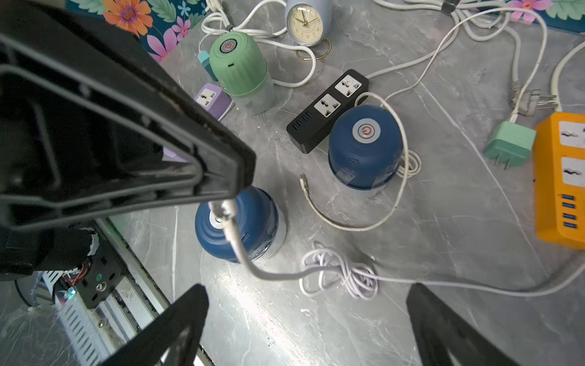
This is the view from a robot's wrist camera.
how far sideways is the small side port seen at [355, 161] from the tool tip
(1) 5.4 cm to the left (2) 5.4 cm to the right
(2)
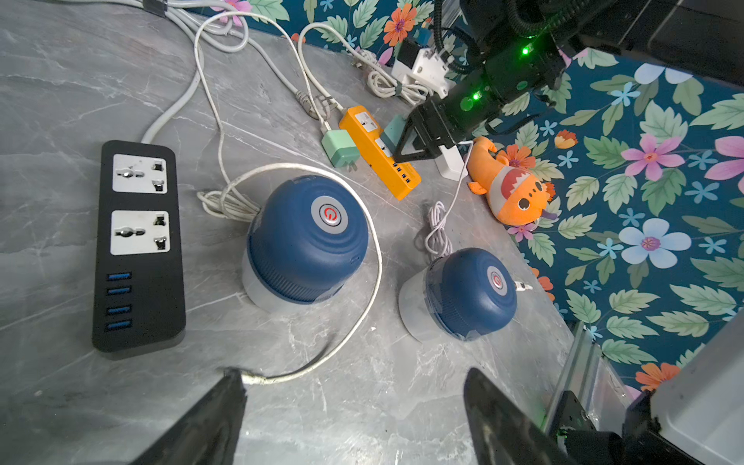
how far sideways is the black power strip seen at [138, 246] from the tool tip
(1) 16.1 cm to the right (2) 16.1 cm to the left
(2)
